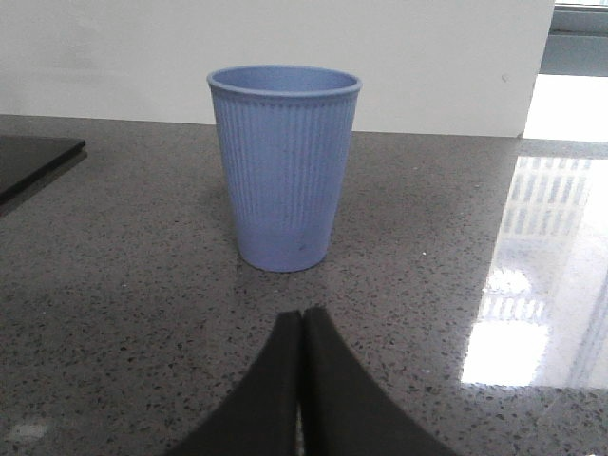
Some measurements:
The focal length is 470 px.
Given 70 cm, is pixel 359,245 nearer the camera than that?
Yes
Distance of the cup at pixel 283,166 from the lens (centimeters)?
23 cm
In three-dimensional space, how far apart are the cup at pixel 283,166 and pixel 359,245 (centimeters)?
10 cm
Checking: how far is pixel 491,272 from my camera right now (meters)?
0.29 m
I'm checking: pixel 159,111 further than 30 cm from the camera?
Yes
